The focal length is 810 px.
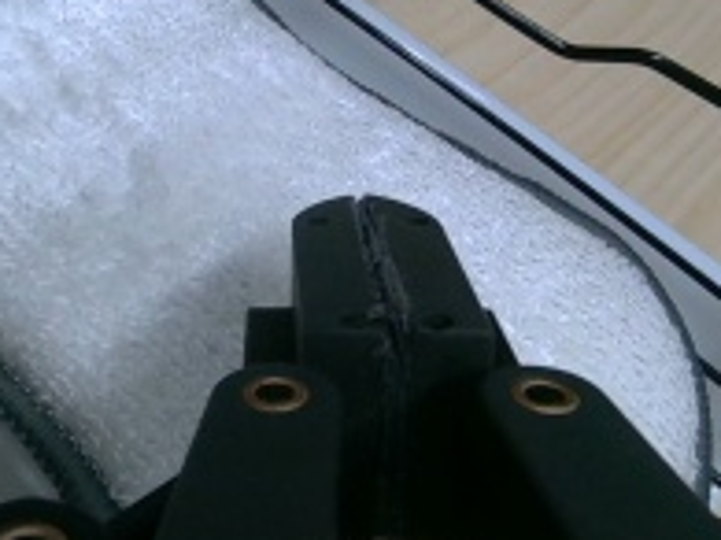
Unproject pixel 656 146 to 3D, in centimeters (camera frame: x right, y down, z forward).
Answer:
(8.2, -3.5, 23.0)

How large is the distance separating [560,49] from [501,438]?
0.126 m

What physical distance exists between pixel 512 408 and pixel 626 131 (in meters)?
0.178

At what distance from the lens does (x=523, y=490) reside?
65 mm

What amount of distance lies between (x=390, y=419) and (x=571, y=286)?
7.3 cm

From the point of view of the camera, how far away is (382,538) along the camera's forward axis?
3.27 inches

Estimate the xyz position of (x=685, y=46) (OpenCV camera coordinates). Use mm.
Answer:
(103, -71, 260)

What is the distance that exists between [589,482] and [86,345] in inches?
2.65

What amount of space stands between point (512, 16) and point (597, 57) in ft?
0.072

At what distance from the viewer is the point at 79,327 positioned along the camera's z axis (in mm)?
105

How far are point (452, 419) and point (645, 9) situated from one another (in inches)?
8.93

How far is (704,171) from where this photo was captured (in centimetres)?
23.0

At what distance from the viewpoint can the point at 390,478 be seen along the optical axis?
82 mm

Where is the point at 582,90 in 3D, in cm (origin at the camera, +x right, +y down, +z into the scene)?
(6.4, -5.2, 23.6)

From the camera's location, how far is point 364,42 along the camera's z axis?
192mm

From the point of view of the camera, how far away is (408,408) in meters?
0.080

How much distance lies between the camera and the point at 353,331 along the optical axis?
0.260 feet

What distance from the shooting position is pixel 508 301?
0.136 meters
